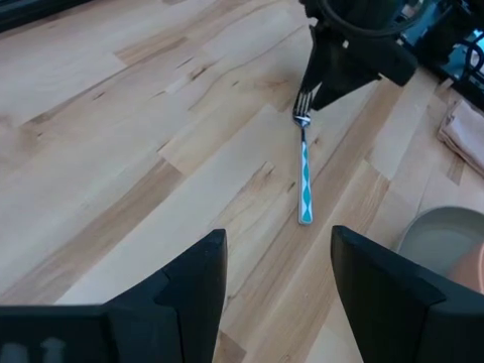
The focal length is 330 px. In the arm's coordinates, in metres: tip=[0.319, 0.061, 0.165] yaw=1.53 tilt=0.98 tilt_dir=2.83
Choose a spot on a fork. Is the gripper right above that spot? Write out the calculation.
Fork: at (303, 101)
Spot straight below the gripper: (177, 326)
Offset right in the image ≈ 0.119 m
Offset up in the image ≈ 0.265 m
Image right, in the arm's axes = (cos(yaw), sin(yaw)) = (cos(1.53), sin(1.53)) = (0.041, 0.999)
Image up, in the arm's axes = (-sin(yaw), cos(yaw)) = (-0.999, 0.041)
Move = offset right · image right + offset up · image up = 0.119 · (0.041, 0.999) + 0.265 · (-0.999, 0.041) = (-0.260, 0.130) m
Target = tip + move = (0.319, 0.061) + (-0.260, 0.130) = (0.059, 0.191) m
Distance to move = √((-0.260)² + 0.130²) = 0.291 m
Lined up (within 0.02 m)? 0.291 ≥ 0.02, so no
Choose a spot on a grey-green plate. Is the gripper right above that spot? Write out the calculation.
Grey-green plate: at (449, 230)
Spot straight below the gripper: (177, 326)
Offset right in the image ≈ 0.291 m
Offset up in the image ≈ 0.116 m
Image right, in the arm's axes = (cos(yaw), sin(yaw)) = (cos(1.53), sin(1.53)) = (0.041, 0.999)
Image up, in the arm's axes = (-sin(yaw), cos(yaw)) = (-0.999, 0.041)
Move = offset right · image right + offset up · image up = 0.291 · (0.041, 0.999) + 0.116 · (-0.999, 0.041) = (-0.104, 0.295) m
Target = tip + move = (0.319, 0.061) + (-0.104, 0.295) = (0.215, 0.356) m
Distance to move = √((-0.104)² + 0.295²) = 0.313 m
Lined up (within 0.02 m)? 0.313 ≥ 0.02, so no
